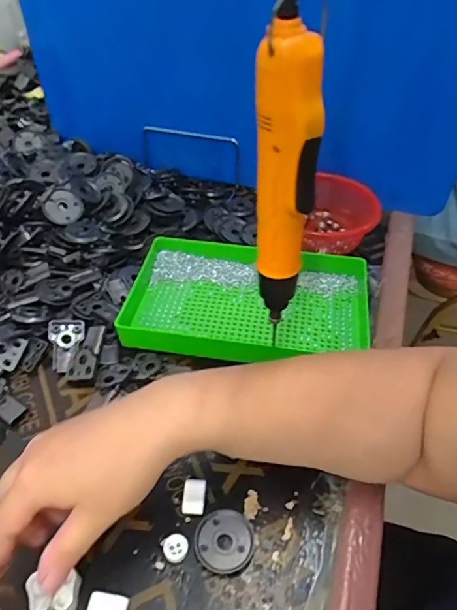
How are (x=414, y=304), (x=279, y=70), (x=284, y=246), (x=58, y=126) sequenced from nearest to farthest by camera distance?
(x=279, y=70) < (x=284, y=246) < (x=58, y=126) < (x=414, y=304)

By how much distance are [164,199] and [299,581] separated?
445 mm

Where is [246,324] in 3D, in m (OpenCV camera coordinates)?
(0.019, 0.021, 0.487)

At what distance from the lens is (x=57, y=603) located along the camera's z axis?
308 mm

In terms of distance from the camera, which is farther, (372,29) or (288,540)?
(372,29)

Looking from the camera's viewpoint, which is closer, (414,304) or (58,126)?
(58,126)

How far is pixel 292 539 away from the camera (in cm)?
35.1

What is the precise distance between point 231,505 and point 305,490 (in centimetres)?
6.2

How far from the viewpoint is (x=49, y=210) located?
538 mm

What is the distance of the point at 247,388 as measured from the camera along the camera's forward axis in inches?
12.40

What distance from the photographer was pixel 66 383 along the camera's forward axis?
44.8 centimetres

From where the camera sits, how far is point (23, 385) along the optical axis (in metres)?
0.449

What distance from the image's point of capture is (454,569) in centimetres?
43.3

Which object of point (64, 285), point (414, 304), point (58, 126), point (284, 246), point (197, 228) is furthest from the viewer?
point (414, 304)

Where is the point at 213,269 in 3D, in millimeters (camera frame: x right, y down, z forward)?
(-17, -42, 543)

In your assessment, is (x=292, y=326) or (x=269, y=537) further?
(x=292, y=326)

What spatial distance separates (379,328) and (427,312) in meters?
1.110

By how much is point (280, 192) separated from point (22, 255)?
1.182ft

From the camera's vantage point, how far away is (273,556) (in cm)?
34.3

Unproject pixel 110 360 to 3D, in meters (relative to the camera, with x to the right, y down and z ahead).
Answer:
(-0.117, 0.055, 0.458)

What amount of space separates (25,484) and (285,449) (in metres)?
0.172

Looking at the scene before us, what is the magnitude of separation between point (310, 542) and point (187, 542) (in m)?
0.092

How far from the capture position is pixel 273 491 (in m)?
0.376
